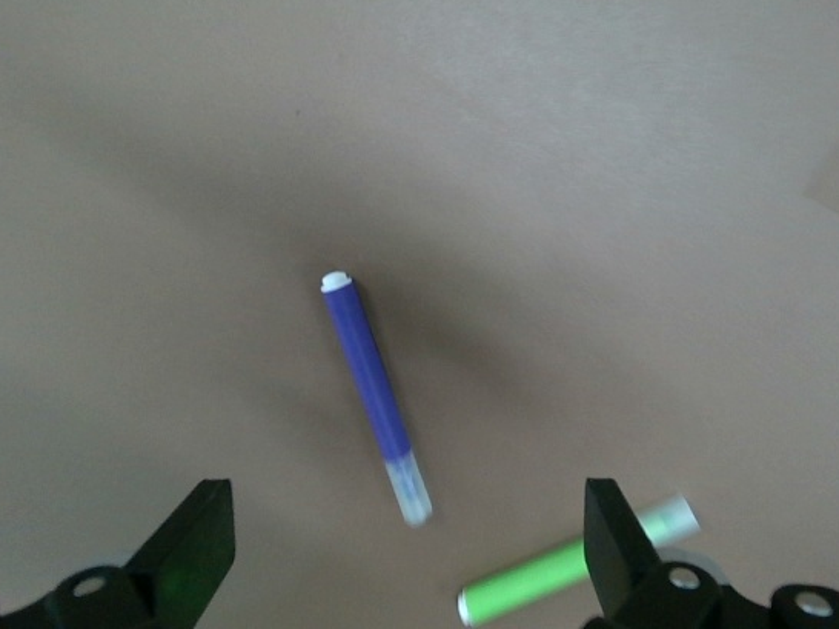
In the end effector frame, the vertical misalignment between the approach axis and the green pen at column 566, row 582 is 11.1 centimeters down.
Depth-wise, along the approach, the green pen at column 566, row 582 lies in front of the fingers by 12.9 centimeters.
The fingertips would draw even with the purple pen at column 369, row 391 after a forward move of 12.2 centimeters.
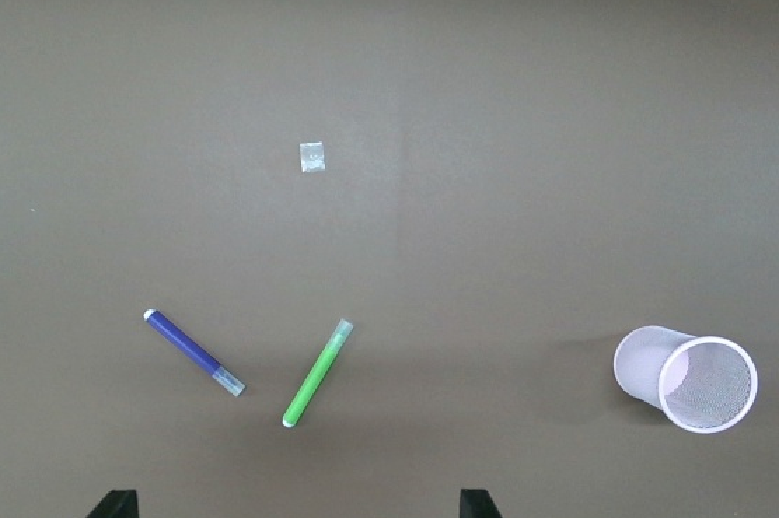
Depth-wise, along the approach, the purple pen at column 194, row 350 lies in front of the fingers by 41.6 centimeters.
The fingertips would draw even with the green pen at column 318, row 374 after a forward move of 41.3 centimeters.
